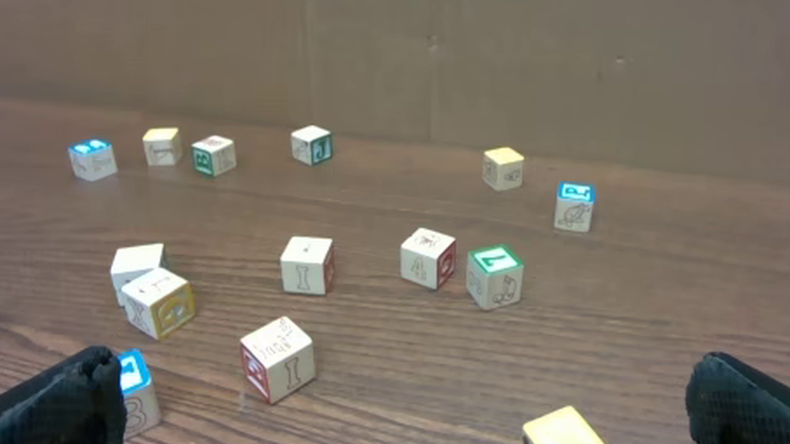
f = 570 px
Suppose the white cube at column 279, row 363 leans over sideways onto the pale yellow cube at column 503, row 162. Which side of the white cube at column 279, row 363 should be propped, right or left, camera's view?
right
Which sideways error, left or right from the camera's view, does the gripper have when the pale yellow cube at column 503, row 162 is the reference?
left
With +z pointing forward from the camera, does the pale yellow cube at column 503, row 162 have the greater z coordinate compared with the white cube at column 279, row 363?
yes
